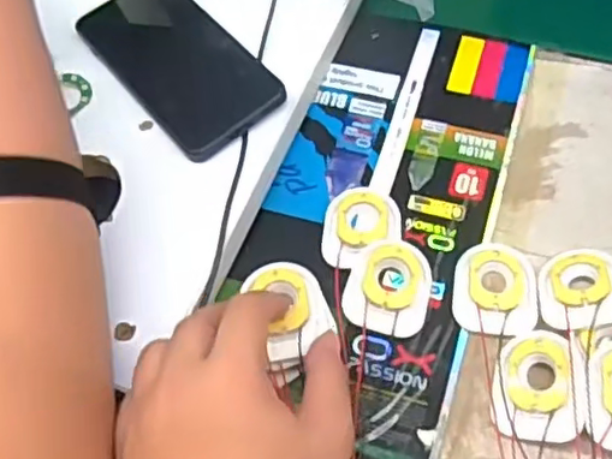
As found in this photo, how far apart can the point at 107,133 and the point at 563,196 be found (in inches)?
11.98

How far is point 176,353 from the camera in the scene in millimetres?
360

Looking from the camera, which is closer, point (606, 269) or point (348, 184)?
point (606, 269)

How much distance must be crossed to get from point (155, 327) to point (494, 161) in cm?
24.2

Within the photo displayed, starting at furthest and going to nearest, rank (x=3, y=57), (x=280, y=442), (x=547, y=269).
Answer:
(x=547, y=269)
(x=3, y=57)
(x=280, y=442)

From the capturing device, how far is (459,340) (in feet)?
1.365

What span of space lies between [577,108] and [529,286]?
0.471ft

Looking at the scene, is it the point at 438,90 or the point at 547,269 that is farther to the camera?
the point at 438,90

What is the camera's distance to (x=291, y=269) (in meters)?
0.424

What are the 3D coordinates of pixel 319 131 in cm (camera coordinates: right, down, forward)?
(1.0, -7.0, 50.1)

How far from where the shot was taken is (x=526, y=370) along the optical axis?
0.399 metres

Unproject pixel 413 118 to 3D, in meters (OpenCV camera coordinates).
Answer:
(0.076, -0.079, 0.497)

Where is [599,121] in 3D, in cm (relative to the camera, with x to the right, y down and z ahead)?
(20.2, -7.4, 47.4)

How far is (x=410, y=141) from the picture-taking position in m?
0.491

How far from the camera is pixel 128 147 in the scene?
478 mm

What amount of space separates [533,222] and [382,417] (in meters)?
0.157

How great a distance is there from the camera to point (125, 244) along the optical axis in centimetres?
44.4

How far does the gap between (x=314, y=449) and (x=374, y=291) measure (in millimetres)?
117

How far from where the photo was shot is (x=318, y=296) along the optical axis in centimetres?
41.8

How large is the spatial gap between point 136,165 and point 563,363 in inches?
11.31

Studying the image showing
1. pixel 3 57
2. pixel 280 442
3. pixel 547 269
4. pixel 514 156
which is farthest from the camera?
pixel 514 156

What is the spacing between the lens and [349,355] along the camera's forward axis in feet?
1.376

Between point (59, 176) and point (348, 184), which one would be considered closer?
point (59, 176)
